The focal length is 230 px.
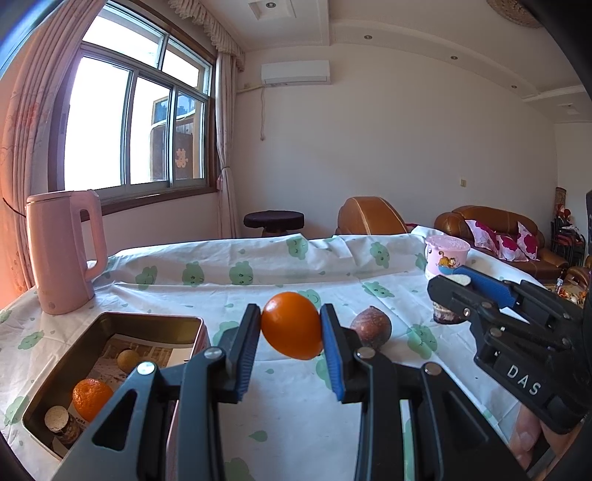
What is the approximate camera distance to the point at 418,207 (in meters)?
2.30

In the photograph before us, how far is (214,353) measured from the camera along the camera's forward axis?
76 millimetres

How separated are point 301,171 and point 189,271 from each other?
2.24 meters

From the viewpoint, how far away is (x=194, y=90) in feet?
5.28

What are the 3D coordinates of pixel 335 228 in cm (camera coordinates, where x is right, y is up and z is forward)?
(51.9, 28.4, 250.9)

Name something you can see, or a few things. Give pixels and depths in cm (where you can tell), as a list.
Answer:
- smooth orange fruit [292,326]: 11.0 cm
- orange tangerine [91,399]
- open metal tin [51,392]
- pink kettle [62,252]
- small tan round fruit [127,361]: 17.1 cm
- brown passion fruit [371,327]: 22.1 cm

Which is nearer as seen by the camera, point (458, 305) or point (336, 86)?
point (458, 305)

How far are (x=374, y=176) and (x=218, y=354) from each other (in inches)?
101.45

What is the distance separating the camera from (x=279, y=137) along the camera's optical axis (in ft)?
7.61

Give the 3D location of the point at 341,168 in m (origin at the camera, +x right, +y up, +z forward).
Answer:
(0.572, 0.932, 2.323)

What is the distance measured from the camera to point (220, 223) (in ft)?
7.72

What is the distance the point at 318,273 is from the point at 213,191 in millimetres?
2082

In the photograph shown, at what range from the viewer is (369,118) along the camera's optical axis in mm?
2093

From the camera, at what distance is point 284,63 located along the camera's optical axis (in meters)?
1.91

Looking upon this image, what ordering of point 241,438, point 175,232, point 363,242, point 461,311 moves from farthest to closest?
point 175,232 > point 363,242 > point 241,438 > point 461,311

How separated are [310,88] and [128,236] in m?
2.36

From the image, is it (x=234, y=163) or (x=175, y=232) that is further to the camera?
(x=234, y=163)

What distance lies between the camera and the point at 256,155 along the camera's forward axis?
240.5cm
